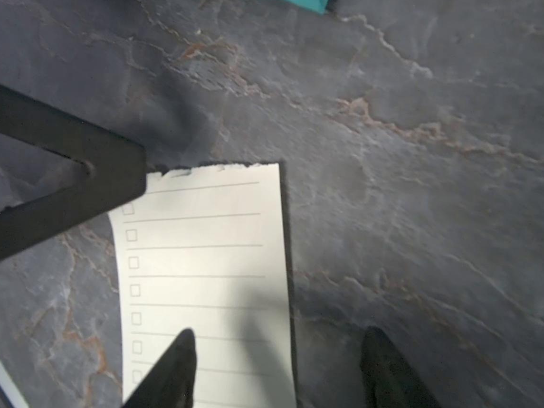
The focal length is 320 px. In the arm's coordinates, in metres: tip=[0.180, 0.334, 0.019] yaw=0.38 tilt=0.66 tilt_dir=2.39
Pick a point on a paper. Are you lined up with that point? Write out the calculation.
Paper: pixel (205, 245)
Going straight down, the gripper lands at: (291, 336)
Gap right in the picture ≈ -0.032 m
Gap up in the picture ≈ 0.027 m
Picture right, in the arm's axes = (cos(yaw), sin(yaw)) = (cos(0.38), sin(0.38)) = (0.929, 0.371)
Picture up, in the arm's axes = (-sin(yaw), cos(yaw)) = (-0.371, 0.929)
Move = gap right · picture right + gap up · picture up = -0.032 · (0.929, 0.371) + 0.027 · (-0.371, 0.929) = (-0.040, 0.013) m
Goal = tip + move = (0.180, 0.334) + (-0.040, 0.013) = (0.140, 0.347) m
Length of the move = √((-0.040)² + 0.013²) = 0.042 m
Lined up (within 0.02 m)? 0.042 ≥ 0.02, so no
